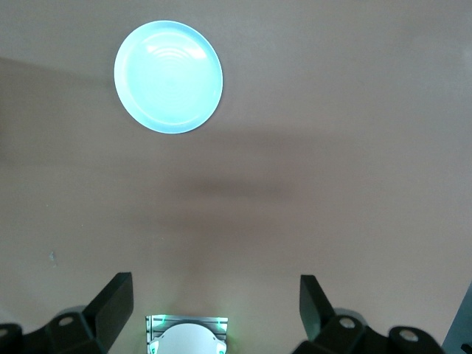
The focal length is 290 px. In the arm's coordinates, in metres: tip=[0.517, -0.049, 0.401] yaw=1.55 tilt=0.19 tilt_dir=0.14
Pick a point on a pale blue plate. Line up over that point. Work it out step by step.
Pale blue plate: at (167, 68)
Spot straight below the gripper: (223, 145)
Offset right in the image ≈ -0.094 m
Offset up in the image ≈ 0.141 m
Image right, in the arm's axes = (cos(yaw), sin(yaw)) = (cos(1.55), sin(1.55)) = (0.021, 1.000)
Image up, in the arm's axes = (-sin(yaw), cos(yaw)) = (-1.000, 0.021)
Move = offset right × image right + offset up × image up = -0.094 × (0.021, 1.000) + 0.141 × (-1.000, 0.021) = (-0.143, -0.091) m
Goal = tip + move = (0.517, -0.049) + (-0.143, -0.091) = (0.374, -0.140) m
Length of the move = √((-0.143)² + (-0.091)²) = 0.169 m
Lined up already (within 0.02 m)? 0.169 ≥ 0.02, so no
